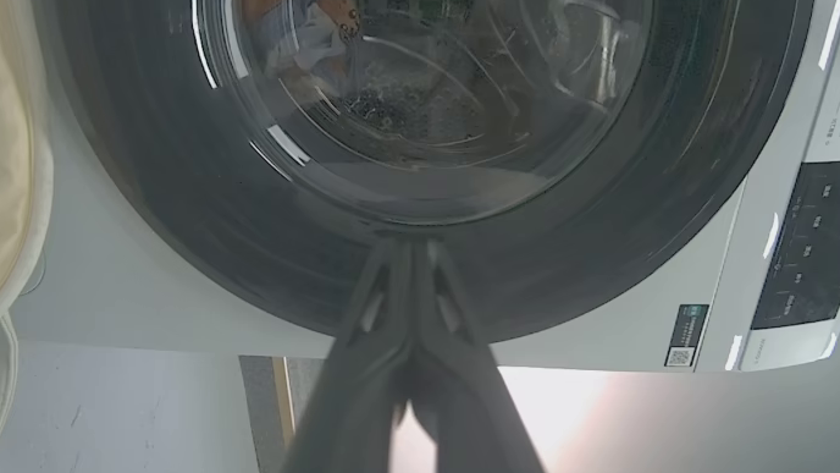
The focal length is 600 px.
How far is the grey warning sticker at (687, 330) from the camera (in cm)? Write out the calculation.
Actual span ~ 5.4 cm
Endpoints: (678, 365), (694, 305)
Apparent span = sqrt((694 - 678)**2 + (365 - 305)**2) = 62 px
Distance from the camera = focal length * actual span / apparent span = 600 * 5.4 / 62 = 52.3 cm
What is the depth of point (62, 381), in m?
0.817
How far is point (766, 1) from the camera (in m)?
0.379
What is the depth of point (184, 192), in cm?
45.6
